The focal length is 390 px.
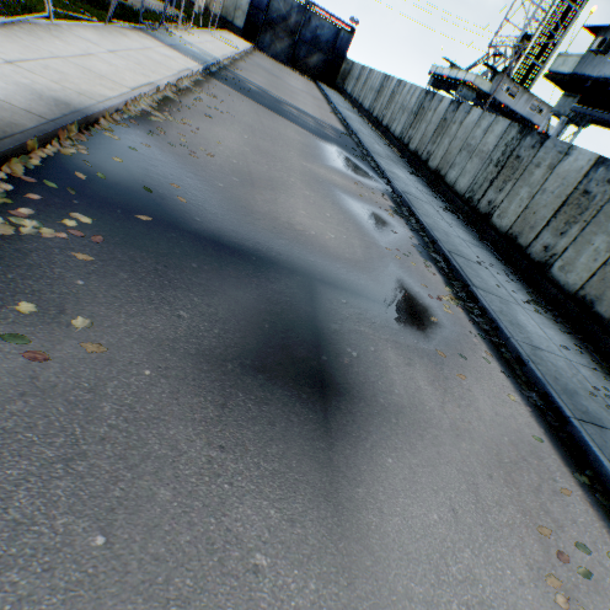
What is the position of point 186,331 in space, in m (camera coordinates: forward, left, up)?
(3.77, 1.11, -0.26)

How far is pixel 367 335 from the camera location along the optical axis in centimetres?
512

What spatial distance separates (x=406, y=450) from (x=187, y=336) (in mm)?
2337

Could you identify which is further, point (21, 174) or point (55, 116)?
point (55, 116)

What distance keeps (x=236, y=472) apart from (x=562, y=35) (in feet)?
172

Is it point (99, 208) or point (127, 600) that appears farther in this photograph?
point (99, 208)

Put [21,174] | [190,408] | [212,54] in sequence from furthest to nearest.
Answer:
[212,54]
[21,174]
[190,408]

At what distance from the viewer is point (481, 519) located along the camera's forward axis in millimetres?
3279

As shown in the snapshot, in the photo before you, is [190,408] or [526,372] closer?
[190,408]

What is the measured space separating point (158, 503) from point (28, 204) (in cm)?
362

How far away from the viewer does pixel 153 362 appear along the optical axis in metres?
3.30

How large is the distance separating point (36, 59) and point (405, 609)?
397 inches

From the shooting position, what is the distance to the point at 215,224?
592cm

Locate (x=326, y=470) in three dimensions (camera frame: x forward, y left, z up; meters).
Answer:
(3.07, -0.18, -1.34)

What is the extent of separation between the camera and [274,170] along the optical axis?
966 centimetres

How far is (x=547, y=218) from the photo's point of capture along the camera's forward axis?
35.6ft

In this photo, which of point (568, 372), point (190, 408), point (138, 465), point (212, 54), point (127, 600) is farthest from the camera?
point (212, 54)

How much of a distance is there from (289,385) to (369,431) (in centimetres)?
88

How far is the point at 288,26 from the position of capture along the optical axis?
4525 centimetres

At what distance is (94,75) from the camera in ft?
28.5

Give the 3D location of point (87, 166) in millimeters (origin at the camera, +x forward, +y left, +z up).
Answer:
(5705, 2923, 1846)

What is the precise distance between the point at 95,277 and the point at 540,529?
4867 mm

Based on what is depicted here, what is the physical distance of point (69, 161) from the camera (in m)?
5.59
